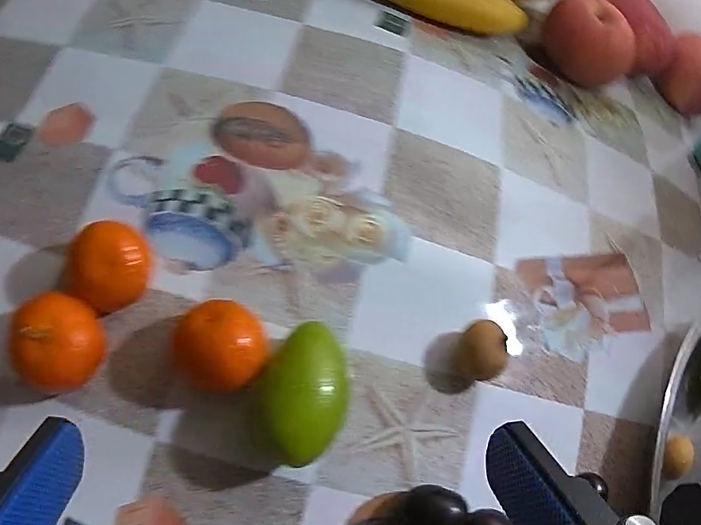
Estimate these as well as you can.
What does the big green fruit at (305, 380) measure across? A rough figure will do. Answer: ~0.03m
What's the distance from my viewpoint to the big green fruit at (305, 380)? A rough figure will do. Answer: ~0.17m
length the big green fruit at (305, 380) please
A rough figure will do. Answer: ~0.05m
